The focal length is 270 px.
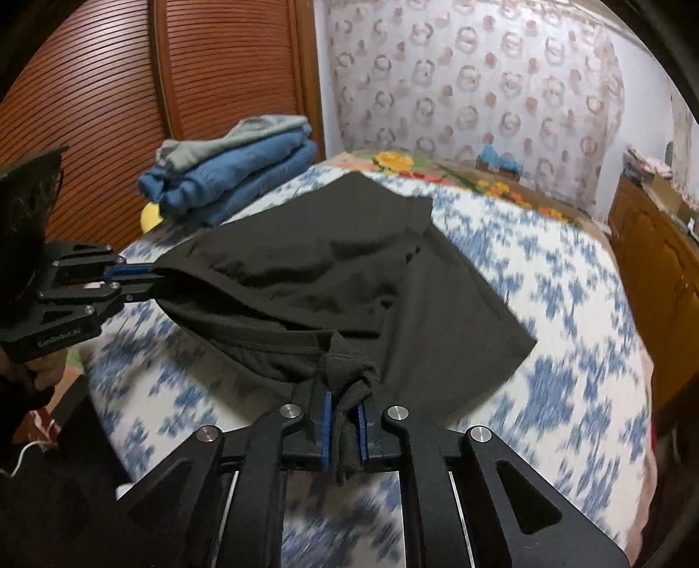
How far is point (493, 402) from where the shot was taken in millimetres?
145

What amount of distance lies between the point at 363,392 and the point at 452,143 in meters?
2.113

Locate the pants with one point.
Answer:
(350, 271)

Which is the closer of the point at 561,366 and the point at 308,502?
the point at 308,502

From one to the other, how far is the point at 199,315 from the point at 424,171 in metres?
1.267

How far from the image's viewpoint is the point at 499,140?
4.805ft

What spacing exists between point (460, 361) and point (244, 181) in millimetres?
349

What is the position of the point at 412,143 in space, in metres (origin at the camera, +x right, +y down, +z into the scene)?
(0.549, -1.143, 1.837)

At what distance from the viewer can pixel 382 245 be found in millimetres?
221

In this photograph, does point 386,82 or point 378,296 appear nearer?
point 378,296

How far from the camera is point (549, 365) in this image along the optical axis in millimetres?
156

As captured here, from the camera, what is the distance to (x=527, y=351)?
165mm

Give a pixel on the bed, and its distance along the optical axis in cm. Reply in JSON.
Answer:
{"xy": [568, 327], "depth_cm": 17.6}

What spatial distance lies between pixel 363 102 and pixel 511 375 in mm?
2256

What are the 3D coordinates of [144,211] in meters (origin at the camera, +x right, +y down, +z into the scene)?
(-0.516, -0.205, 0.544)

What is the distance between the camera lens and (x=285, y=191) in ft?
1.292

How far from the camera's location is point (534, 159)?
4.520 feet

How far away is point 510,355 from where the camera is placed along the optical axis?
6.37 inches

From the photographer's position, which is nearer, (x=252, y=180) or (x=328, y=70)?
(x=252, y=180)
